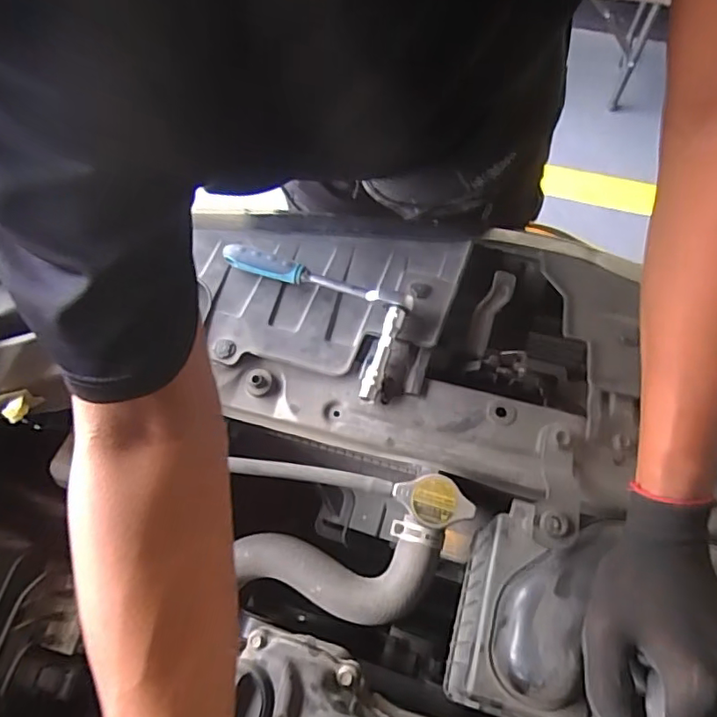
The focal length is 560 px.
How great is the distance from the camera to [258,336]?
51.8cm

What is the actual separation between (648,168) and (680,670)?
170.4 cm

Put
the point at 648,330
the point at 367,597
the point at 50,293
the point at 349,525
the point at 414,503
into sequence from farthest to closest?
the point at 349,525
the point at 367,597
the point at 414,503
the point at 648,330
the point at 50,293

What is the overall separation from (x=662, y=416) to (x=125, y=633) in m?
0.342

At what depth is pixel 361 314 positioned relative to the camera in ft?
1.765

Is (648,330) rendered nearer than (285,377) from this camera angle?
Yes

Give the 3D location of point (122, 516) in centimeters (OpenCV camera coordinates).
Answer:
(-13.4, 8.9, 31.7)

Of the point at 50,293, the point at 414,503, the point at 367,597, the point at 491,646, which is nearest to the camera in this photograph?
the point at 50,293

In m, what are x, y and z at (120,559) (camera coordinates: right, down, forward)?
(-0.133, 0.112, 0.312)

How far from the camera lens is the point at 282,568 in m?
0.516

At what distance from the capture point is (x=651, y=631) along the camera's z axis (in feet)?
1.082

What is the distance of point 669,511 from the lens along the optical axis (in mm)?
368

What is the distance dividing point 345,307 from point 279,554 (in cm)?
23.9

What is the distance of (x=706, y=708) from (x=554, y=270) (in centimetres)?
37.3

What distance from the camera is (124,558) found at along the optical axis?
312mm

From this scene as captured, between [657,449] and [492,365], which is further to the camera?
[492,365]

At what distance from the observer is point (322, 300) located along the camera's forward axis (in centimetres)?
54.4

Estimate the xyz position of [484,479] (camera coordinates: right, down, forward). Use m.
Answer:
(0.105, 0.101, 0.466)

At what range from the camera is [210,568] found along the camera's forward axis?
33.9 cm

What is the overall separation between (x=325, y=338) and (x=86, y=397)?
0.247m

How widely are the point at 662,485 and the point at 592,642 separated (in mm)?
107

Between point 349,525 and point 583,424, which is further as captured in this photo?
point 349,525

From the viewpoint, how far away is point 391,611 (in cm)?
49.7
